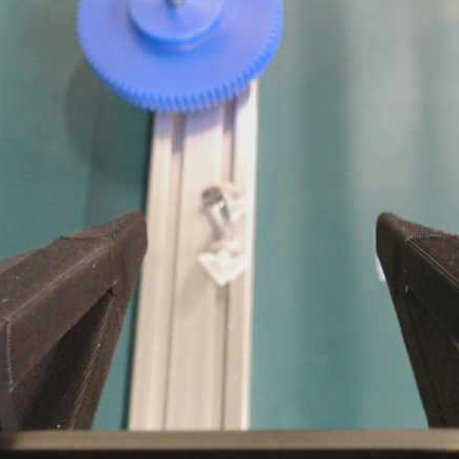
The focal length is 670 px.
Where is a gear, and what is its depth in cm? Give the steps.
Position in the image: (178, 29)
Opposite edges: (77, 32), (282, 32)
Span in the image = 282 - 77 = 205 px
Real span: about 12.0 cm
Depth = focal length * real span / span in the image = 670 * 12.0 / 205 = 39.2 cm
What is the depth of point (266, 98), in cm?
43.2
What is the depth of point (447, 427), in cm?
12.1
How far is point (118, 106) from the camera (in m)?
0.43
